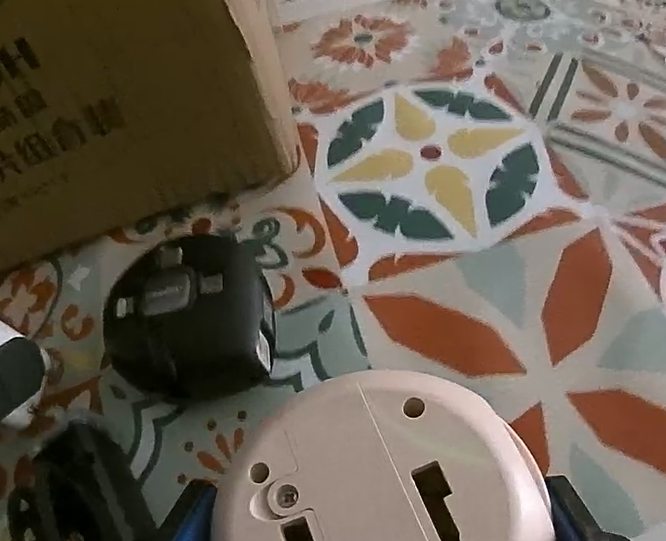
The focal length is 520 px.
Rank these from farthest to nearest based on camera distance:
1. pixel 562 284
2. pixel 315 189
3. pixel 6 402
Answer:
pixel 315 189 > pixel 562 284 > pixel 6 402

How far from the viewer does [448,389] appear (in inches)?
4.00

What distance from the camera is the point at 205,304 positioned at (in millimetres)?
143

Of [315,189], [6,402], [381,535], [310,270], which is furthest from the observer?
[315,189]

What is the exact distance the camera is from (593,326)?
142 millimetres

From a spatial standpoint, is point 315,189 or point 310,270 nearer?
point 310,270

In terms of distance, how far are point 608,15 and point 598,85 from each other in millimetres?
79

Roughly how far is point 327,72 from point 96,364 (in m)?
0.165

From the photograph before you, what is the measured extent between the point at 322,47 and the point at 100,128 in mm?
139

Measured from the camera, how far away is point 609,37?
22.7 cm

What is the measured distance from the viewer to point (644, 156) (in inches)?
6.93

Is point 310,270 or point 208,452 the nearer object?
point 208,452

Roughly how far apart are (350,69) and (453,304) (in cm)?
13.9

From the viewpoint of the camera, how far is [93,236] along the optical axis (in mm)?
203

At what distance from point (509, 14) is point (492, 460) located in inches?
9.72

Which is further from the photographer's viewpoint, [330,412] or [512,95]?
[512,95]

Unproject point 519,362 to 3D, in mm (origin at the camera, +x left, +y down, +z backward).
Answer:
(-53, 25, -141)

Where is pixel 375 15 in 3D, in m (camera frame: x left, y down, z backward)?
(-0.021, -0.144, -0.269)

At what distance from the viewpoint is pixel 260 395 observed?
0.152 m

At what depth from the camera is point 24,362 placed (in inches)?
5.45

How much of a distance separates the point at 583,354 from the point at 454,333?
3.9cm

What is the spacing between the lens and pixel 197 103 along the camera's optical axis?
0.159 m

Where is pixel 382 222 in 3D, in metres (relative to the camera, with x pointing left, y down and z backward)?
(-0.017, -0.017, -0.179)
